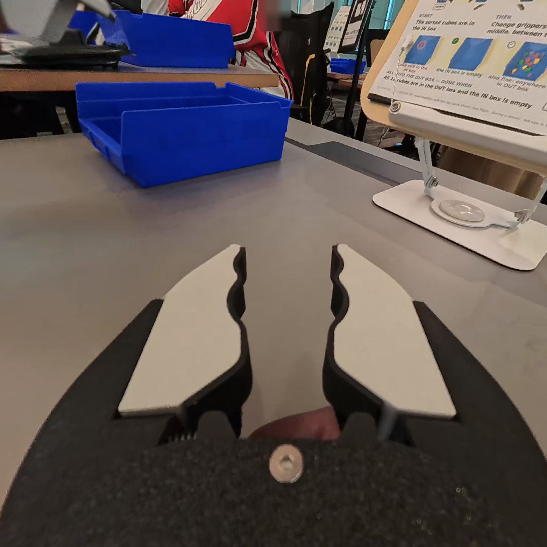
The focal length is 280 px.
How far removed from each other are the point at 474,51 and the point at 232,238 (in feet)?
1.074

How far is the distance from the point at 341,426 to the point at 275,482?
0.481 feet

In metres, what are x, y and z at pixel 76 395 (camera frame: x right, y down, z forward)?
(-0.044, 0.027, 0.067)

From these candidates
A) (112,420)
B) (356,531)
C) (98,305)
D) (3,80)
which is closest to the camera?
(356,531)

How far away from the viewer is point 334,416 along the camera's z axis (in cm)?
17.9

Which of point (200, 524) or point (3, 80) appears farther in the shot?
point (3, 80)

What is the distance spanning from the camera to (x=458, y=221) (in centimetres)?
37.5

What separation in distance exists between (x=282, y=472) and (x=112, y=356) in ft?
0.169

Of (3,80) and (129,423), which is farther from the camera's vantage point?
(3,80)

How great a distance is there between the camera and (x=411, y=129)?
323 millimetres

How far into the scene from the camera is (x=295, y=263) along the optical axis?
0.988ft

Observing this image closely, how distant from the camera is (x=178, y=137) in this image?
15.57 inches

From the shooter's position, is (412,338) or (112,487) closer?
(112,487)

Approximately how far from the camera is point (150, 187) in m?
0.421

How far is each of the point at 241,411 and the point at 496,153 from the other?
0.332 metres

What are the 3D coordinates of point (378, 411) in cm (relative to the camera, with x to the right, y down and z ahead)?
(2.4, 3.1, 6.3)

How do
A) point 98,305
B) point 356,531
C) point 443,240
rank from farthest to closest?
point 443,240 > point 98,305 > point 356,531

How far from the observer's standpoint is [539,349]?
0.226 m

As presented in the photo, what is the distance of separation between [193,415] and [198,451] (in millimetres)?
14

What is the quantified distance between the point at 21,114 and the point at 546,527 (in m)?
1.004

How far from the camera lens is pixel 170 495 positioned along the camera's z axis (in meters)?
0.047

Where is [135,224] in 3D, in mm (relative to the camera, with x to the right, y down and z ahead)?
(-161, -59, 344)

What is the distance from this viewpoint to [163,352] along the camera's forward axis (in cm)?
7.6
